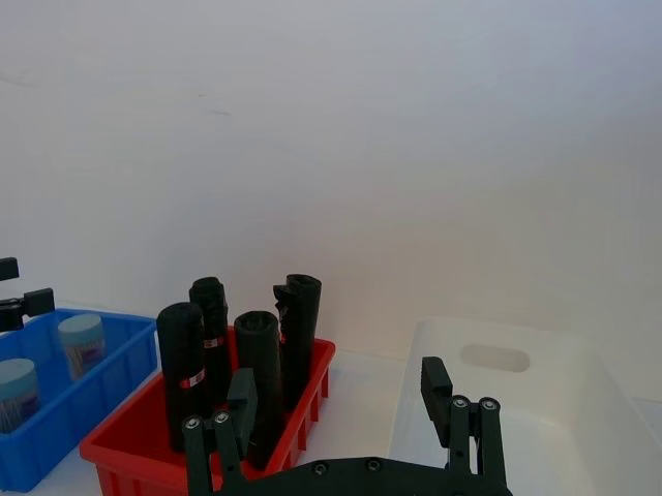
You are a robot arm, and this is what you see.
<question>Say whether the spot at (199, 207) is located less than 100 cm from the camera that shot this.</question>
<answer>yes</answer>
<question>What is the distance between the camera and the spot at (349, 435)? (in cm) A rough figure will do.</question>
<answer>48 cm</answer>
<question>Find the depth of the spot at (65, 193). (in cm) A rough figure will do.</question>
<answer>71 cm</answer>
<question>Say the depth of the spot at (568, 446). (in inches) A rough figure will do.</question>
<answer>17 in</answer>
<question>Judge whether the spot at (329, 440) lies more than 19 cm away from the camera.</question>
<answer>yes</answer>
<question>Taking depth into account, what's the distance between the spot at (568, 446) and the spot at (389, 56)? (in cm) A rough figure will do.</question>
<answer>49 cm</answer>
